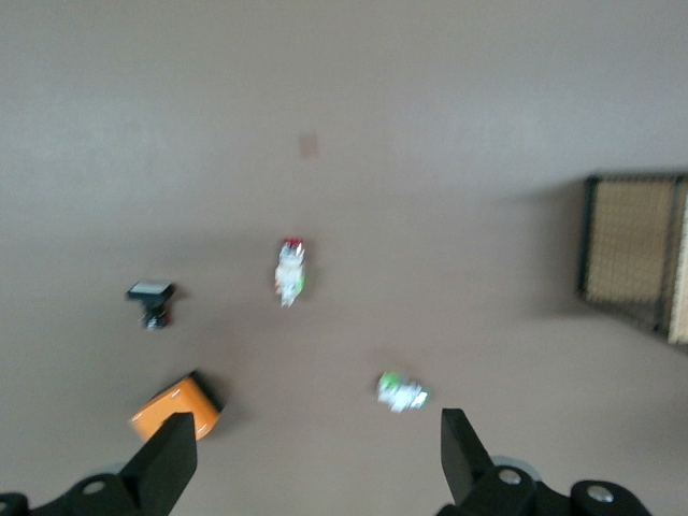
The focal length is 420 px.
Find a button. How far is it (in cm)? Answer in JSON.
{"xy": [290, 269], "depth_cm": 52.1}
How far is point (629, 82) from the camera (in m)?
0.496
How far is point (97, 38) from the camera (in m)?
0.506
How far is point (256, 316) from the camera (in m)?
0.570
